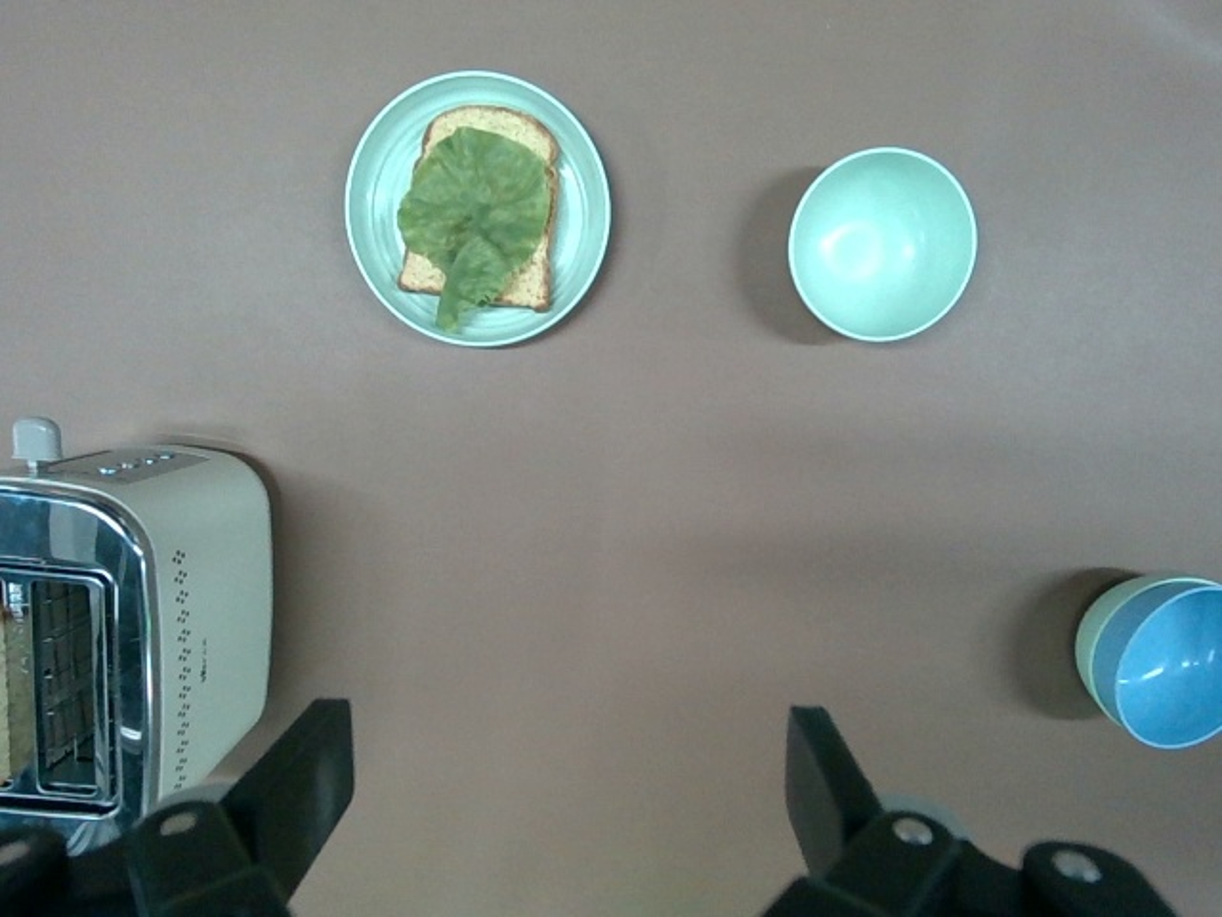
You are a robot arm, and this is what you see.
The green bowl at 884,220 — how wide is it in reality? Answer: roughly 5.2 inches
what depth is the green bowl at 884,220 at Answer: It's roughly 22.2 inches from the lens.
